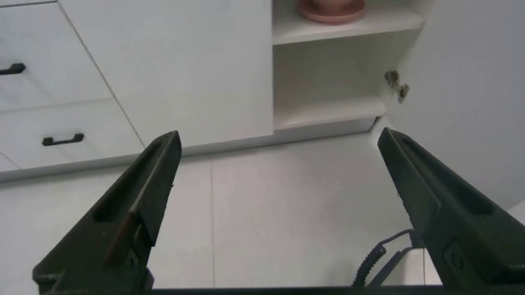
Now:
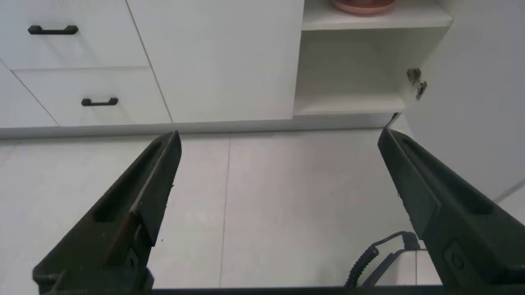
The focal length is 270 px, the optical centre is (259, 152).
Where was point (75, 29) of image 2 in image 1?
[22, 66]
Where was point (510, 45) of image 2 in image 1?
[486, 45]
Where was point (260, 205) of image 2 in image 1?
[249, 229]
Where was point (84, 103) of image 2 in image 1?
[45, 143]
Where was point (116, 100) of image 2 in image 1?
[81, 136]
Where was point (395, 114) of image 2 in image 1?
[377, 118]
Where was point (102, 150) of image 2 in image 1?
[73, 188]
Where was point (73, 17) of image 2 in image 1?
[18, 55]
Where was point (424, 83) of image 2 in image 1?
[404, 86]
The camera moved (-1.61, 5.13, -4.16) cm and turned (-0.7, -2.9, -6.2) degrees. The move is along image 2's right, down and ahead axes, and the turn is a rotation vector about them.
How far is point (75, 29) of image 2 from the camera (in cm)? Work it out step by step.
Same point in image 1: (22, 66)
Lens distortion: small
With the camera's turn undone = (22, 66) rotated by (0.7, 2.9, 6.2) degrees = (54, 42)
Disparity in x = 54 - 75 = -21 px
Pixels from centre = 54 - 259 = -205 px
Depth = (focal length · move right - pixels from centre · move ahead) / disparity = (270 · (-1.61) - (-205) · (-4.16)) / (-21) = (-434.7 - 852.8) / (-21) = -1287.5 / (-21) = 61.3 cm
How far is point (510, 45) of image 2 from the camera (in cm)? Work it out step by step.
Same point in image 1: (486, 45)
Lens distortion: too large to triangulate
Estimated depth ≈ 53.4 cm
